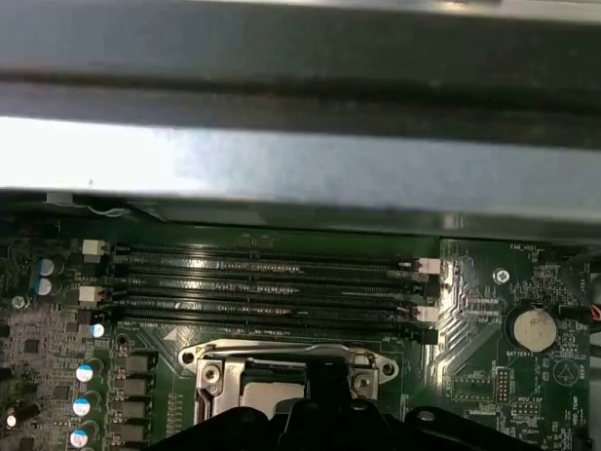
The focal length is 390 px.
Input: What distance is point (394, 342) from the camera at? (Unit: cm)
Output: Roughly 18.0 cm
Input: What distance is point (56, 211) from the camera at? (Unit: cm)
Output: Roughly 18.2 cm
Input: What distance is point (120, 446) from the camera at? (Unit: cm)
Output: Roughly 17.5 cm
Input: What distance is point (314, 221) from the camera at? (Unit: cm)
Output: Roughly 17.2 cm
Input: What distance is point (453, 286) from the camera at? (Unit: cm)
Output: Roughly 18.2 cm
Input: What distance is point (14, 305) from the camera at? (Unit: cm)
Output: Roughly 17.9 cm
